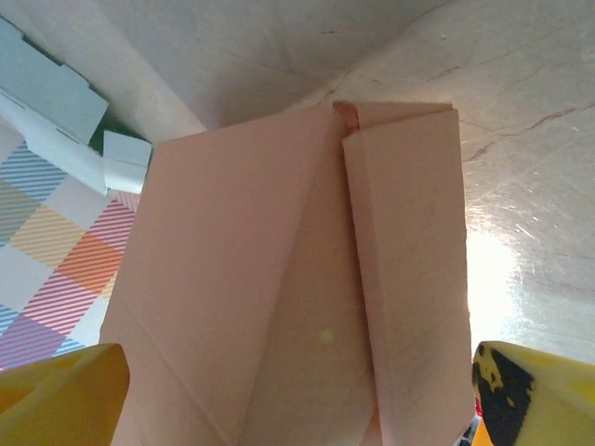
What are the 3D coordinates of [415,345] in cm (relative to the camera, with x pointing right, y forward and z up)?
(3.1, 9.2, -3.1)

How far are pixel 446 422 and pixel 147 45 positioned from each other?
18.9cm

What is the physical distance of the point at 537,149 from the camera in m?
0.105

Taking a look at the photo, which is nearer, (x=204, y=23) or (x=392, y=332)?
(x=392, y=332)

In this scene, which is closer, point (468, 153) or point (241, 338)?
point (241, 338)

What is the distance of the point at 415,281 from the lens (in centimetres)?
8.9

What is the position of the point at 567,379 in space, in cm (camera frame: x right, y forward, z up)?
(5.3, 6.9, -3.0)

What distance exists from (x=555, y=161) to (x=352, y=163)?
0.072 metres

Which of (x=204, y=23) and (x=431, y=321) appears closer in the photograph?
(x=431, y=321)

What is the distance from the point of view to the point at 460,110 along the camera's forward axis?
0.108 m

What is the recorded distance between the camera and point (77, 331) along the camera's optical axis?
669mm

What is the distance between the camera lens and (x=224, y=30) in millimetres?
131

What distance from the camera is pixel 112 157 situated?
306 mm

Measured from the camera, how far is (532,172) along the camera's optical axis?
0.113 metres

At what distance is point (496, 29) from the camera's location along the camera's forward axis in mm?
83

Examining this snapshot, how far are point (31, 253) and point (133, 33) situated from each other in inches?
25.01

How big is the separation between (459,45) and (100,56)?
0.619ft
